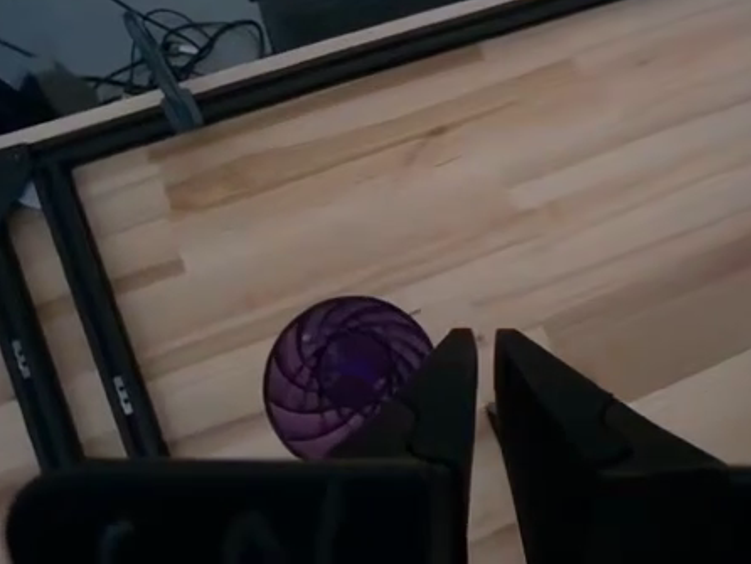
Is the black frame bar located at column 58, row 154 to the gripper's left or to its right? It's left for the black frame bar located at column 58, row 154.
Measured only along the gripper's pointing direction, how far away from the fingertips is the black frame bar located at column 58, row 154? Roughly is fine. Estimated 0.32 metres.
